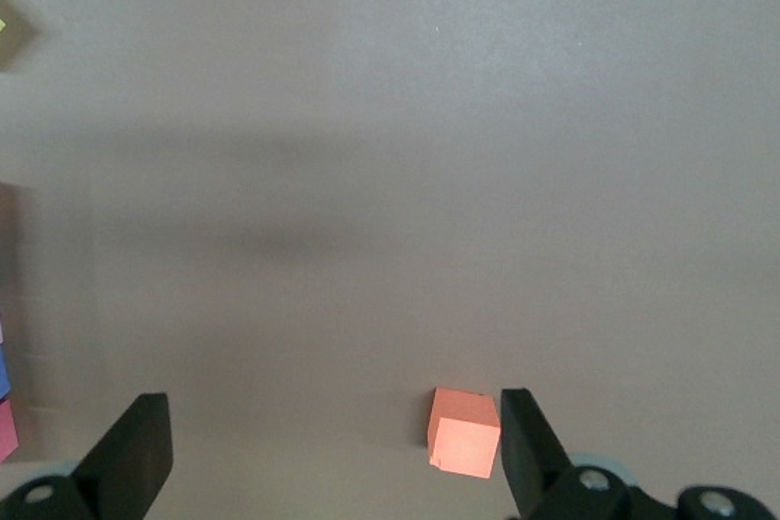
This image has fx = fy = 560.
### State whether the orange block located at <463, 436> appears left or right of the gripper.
To center on the orange block located at <463, 436>, the arm must translate right.

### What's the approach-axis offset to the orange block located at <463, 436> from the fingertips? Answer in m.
Projected onto the approach axis, the distance from the fingertips to the orange block located at <463, 436> comes to 0.367 metres.

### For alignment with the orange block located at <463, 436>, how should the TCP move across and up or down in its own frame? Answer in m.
In the tool frame, pointing the fingers straight at the orange block located at <463, 436> calls for a shift of 0.102 metres to the right and 0.226 metres down.

